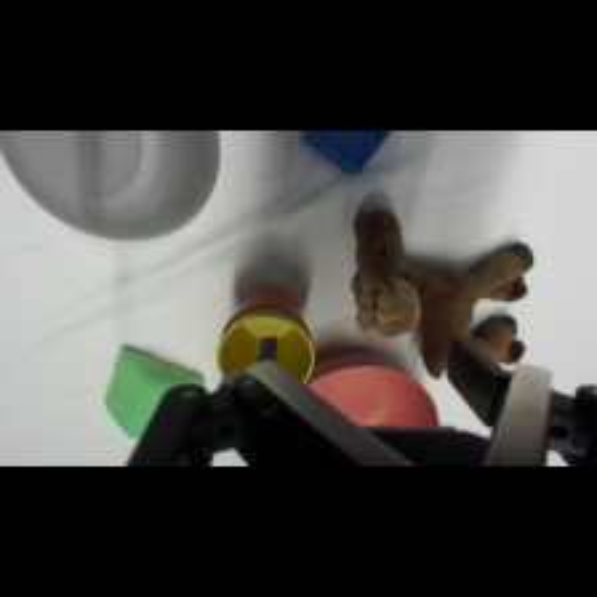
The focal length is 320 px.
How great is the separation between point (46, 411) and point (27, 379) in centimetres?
4.6

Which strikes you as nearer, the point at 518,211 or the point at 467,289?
the point at 467,289

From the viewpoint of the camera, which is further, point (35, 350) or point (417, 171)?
point (35, 350)

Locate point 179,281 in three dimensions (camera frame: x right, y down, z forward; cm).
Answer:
(-12.6, -2.2, 33.8)

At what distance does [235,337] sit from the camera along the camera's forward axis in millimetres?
317

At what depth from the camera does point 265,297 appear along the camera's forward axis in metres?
0.301

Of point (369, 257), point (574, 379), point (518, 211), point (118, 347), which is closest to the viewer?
point (369, 257)

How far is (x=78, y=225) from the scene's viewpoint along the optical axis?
0.267 m

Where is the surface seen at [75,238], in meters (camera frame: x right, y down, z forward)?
(-0.220, -0.063, 0.317)

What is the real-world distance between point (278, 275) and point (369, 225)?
107 mm

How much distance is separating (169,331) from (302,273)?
16.2cm

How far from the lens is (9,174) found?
0.293 metres

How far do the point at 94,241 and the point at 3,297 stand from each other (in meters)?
0.118

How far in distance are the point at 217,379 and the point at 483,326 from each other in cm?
31.7

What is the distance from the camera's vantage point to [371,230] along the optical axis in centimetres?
29.4

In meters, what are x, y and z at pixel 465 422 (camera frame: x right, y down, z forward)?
(0.218, 0.159, 0.425)

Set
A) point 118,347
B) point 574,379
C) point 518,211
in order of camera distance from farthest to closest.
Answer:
point 574,379 > point 118,347 > point 518,211

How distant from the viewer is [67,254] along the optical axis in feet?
1.057

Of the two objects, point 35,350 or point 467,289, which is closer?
point 467,289

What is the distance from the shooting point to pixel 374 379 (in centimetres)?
39.1

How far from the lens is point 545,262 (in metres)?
0.353

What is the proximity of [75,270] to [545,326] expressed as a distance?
0.524m

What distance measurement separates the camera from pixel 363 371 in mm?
387
